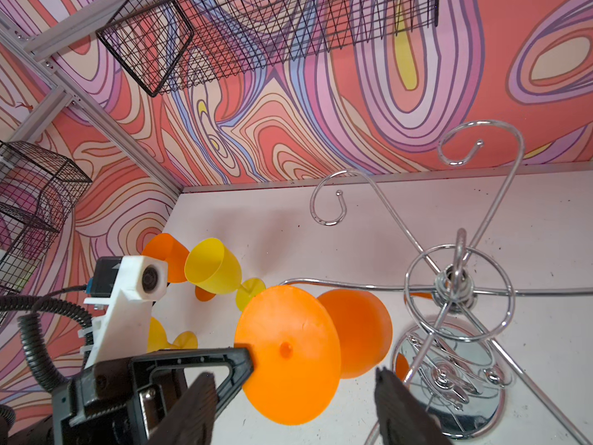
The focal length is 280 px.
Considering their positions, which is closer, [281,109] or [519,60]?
[519,60]

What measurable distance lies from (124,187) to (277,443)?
73.8 cm

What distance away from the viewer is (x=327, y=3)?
1.395 ft

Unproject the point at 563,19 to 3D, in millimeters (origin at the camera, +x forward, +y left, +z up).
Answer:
(372, -342, 243)

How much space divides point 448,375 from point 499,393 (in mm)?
60

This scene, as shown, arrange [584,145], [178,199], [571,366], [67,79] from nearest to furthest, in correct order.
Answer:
[571,366]
[584,145]
[67,79]
[178,199]

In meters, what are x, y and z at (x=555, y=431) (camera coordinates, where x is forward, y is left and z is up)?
(0.346, -0.318, -0.240)

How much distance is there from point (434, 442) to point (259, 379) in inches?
5.42

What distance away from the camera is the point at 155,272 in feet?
0.745

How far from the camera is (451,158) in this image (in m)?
0.584

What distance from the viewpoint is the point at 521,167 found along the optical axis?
1.782 ft

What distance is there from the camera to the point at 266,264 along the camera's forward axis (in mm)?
640

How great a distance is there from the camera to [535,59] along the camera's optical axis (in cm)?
41.4

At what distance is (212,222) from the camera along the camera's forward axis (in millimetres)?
791

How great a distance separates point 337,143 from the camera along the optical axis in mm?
633

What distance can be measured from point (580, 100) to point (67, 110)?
103.1 cm

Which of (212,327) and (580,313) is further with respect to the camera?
(212,327)

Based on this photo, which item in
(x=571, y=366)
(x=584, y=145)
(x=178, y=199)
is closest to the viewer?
(x=571, y=366)

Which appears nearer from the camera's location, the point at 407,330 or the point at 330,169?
the point at 407,330

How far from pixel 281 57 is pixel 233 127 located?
0.218 meters

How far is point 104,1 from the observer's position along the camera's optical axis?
1.542ft

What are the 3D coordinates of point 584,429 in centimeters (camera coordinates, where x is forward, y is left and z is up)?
(33.9, -34.5, -23.2)

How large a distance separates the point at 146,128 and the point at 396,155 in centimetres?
65.0
